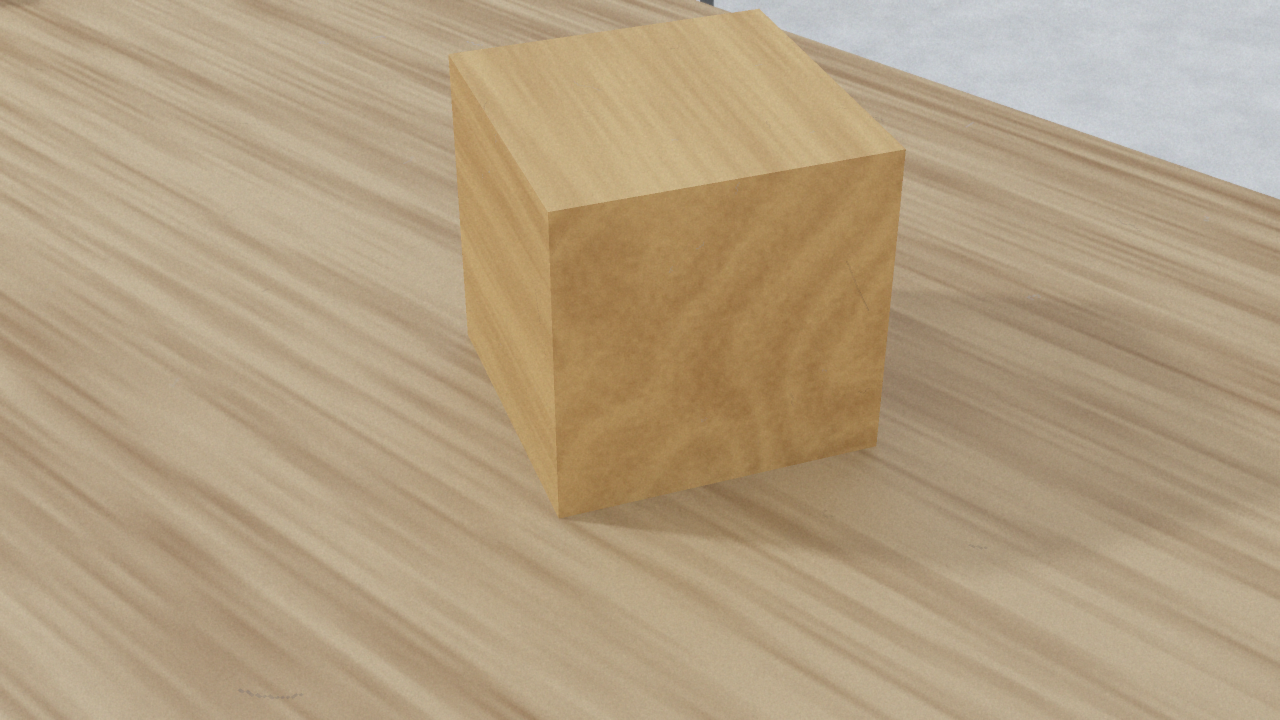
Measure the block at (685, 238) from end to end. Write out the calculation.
Actual size ≈ 8.4 cm
Edge pixels: (655, 24), (721, 481)
Apparent size = √((721 - 655)² + (481 - 24)²) = 462 px
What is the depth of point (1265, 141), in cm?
187.2
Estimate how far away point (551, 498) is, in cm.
29.1
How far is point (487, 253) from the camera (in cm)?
30.2
